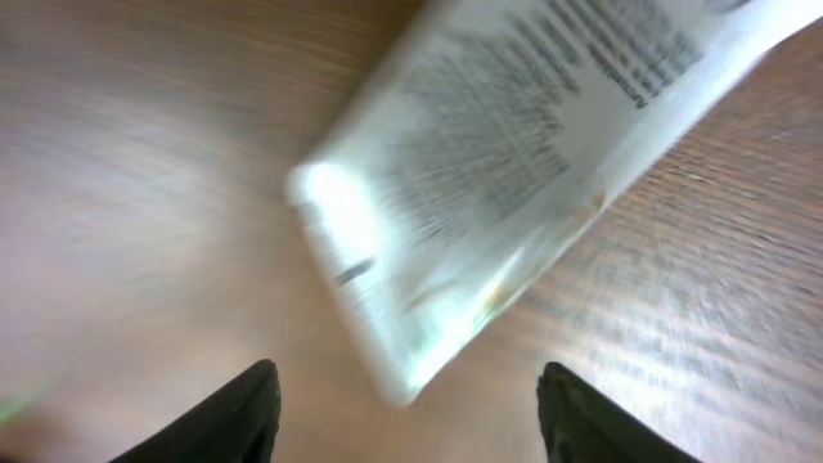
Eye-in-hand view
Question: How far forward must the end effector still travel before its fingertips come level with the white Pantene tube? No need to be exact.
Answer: 36 millimetres

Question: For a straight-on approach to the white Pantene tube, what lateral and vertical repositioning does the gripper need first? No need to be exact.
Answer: right 31 millimetres / up 59 millimetres

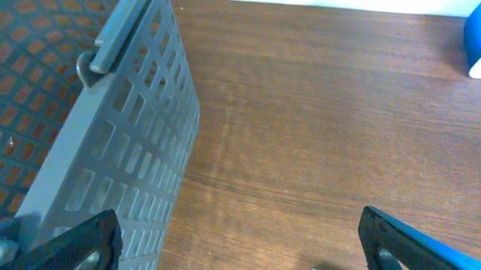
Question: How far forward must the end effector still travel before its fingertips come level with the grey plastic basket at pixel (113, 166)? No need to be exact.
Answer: 87 millimetres

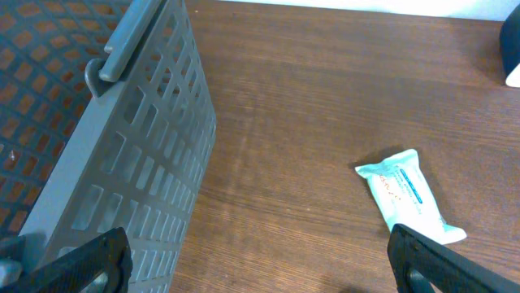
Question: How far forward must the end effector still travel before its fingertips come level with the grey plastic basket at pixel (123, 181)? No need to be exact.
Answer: 89 millimetres

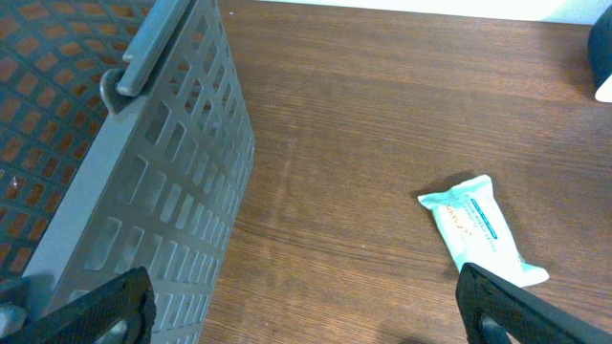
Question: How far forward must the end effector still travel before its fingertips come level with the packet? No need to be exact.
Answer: 212 millimetres

